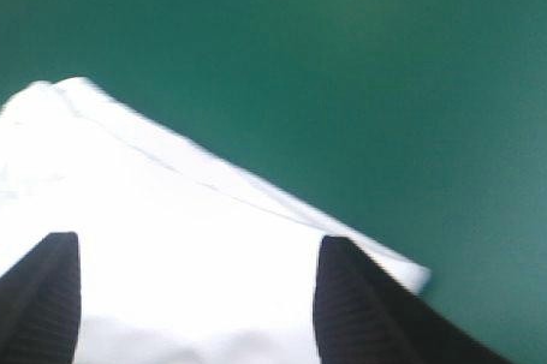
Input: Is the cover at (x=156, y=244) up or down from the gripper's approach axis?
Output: Down.
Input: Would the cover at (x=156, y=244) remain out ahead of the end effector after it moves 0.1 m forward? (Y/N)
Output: Y.
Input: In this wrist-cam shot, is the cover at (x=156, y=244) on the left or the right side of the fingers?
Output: Left.
